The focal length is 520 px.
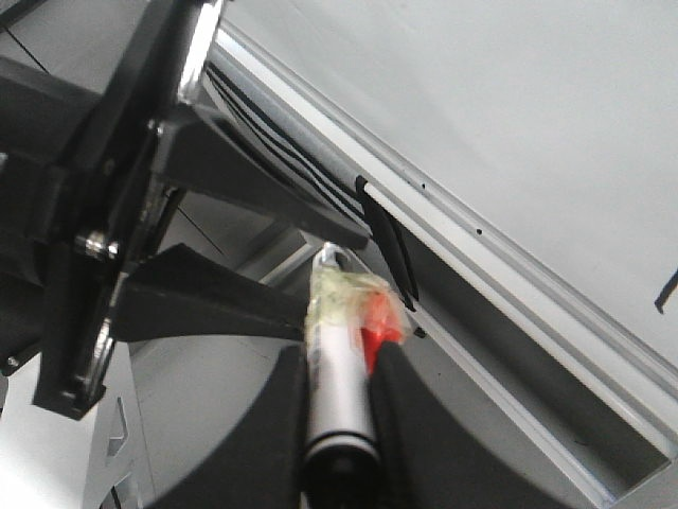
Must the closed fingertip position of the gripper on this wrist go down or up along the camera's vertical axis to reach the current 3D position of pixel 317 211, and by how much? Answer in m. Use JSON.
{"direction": "up", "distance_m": 0.042}

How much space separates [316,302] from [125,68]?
93 millimetres

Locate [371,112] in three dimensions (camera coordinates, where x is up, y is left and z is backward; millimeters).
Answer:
(83, -18, -330)

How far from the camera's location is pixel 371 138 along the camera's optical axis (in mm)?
357

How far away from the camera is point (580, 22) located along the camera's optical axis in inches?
5.94

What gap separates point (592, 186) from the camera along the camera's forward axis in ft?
0.64

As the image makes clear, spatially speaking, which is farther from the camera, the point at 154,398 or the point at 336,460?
the point at 154,398

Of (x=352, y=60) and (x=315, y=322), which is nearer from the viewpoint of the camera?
(x=315, y=322)

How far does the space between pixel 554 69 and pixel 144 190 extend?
0.14 meters

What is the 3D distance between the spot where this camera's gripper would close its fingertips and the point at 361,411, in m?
0.03

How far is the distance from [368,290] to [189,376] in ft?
4.52

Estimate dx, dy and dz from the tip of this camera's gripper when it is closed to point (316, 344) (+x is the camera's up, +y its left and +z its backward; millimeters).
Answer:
(11, 6, 7)

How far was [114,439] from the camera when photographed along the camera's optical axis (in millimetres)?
481

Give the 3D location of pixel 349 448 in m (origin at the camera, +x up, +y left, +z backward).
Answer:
(-0.032, -0.001, -0.081)

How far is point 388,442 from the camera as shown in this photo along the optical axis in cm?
8.1

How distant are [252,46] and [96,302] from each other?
0.36m

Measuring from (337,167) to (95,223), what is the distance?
0.36 meters

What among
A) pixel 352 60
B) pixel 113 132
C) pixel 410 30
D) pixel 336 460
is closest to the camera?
pixel 336 460

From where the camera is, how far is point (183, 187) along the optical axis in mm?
165

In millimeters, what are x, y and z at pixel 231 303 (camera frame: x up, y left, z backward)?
(-20, 37, -174)

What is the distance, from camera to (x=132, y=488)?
51.9 cm

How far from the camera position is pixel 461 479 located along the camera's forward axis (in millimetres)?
65

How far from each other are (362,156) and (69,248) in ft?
0.94

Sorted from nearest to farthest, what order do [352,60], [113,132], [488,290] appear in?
[113,132] < [352,60] < [488,290]

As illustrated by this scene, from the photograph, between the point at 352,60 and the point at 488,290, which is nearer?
the point at 352,60

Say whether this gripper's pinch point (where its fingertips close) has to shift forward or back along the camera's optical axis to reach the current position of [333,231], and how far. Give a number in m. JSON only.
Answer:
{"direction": "forward", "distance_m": 0.049}

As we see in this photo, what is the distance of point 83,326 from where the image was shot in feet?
0.58
